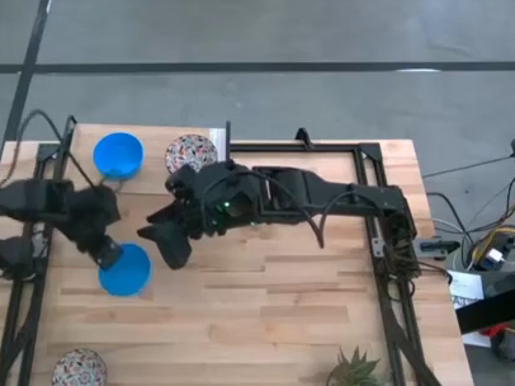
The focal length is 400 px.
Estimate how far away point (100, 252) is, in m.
0.796
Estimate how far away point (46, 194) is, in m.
0.707
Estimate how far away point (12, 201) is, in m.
0.688
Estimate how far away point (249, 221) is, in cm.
59.0
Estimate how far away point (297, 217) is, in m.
0.559
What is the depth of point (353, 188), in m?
0.606
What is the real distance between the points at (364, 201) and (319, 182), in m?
0.081
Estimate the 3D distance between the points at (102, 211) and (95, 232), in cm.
10.1
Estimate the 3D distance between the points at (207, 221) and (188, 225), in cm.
3.2
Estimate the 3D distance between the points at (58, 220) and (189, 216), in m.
0.255
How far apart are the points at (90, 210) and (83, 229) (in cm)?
7.6
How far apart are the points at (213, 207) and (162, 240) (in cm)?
9.1
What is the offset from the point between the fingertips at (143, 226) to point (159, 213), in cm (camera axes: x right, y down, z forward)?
2.5, -2.1, 0.4
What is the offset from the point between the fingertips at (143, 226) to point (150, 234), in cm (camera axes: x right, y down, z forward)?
1.5, 1.0, -3.5
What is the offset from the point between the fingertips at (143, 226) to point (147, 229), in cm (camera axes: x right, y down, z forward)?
1.1, 0.2, -3.9
